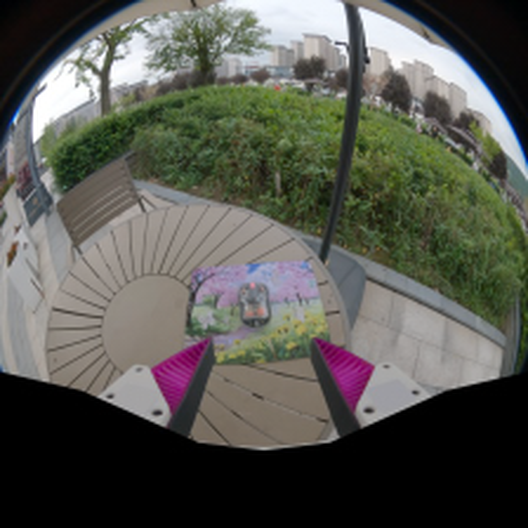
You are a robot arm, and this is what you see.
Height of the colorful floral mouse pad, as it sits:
2.5 centimetres
